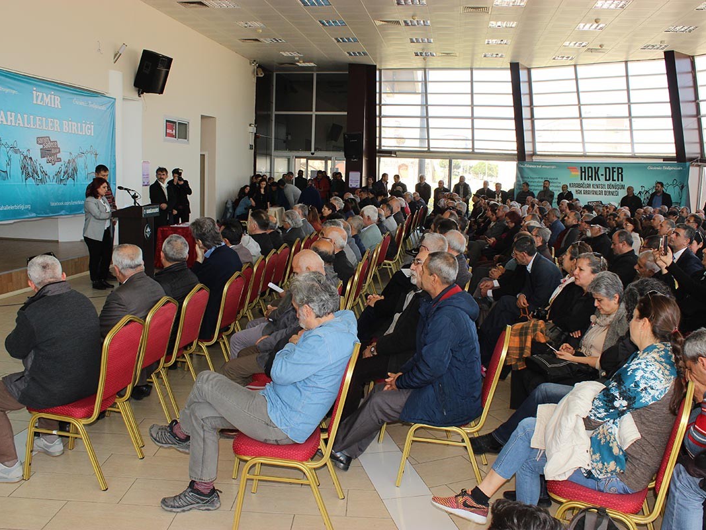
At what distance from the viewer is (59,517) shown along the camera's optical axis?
9.31ft

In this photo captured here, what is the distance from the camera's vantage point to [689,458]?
2.39 m

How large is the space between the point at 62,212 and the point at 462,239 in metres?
6.71

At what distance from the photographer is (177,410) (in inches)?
161

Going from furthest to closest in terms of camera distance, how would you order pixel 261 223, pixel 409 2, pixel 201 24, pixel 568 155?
pixel 568 155 → pixel 201 24 → pixel 409 2 → pixel 261 223

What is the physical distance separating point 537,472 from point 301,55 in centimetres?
1518

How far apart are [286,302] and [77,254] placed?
6095 millimetres

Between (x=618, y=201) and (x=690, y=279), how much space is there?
1330 cm

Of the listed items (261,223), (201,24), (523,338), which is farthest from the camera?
(201,24)

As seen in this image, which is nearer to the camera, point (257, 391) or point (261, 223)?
point (257, 391)

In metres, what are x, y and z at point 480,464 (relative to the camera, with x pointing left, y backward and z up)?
(-0.74, -3.59, -1.16)

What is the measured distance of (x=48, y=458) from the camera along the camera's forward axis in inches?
135

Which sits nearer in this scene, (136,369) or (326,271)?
(136,369)

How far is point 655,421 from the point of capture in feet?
7.91

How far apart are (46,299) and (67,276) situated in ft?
20.1

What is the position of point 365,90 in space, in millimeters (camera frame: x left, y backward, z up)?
(-364, -17731, 5017)

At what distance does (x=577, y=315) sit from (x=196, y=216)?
12.5 meters

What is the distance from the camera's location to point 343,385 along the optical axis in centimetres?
273

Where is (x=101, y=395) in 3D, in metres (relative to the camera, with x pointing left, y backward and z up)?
(1.22, -3.01, -0.63)

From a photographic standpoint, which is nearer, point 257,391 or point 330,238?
point 257,391

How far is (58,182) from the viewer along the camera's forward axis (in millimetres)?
9192

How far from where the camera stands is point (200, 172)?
51.0 ft

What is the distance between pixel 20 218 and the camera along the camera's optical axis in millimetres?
8499
